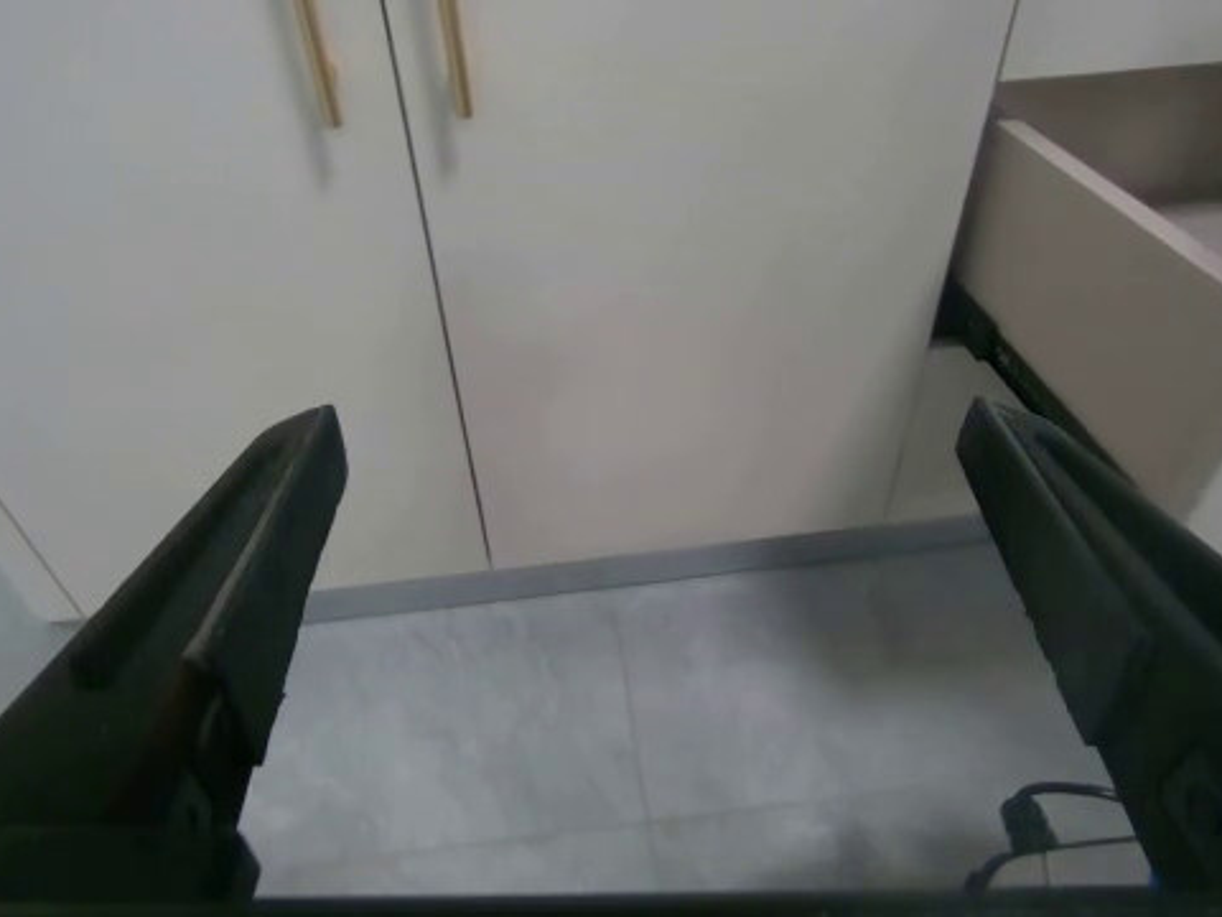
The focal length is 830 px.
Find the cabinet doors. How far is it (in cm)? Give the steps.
Location: (627, 281)
Endpoints: (439, 284), (938, 284)
Size in pixels = 938 - 439 = 499 px
True size: about 40.4 cm
Distance from the camera = focal length * true size / size in pixels = 830 * 40.4 / 499 = 67.2 cm
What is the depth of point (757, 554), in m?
0.987
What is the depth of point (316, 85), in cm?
50.5
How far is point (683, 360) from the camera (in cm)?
70.1
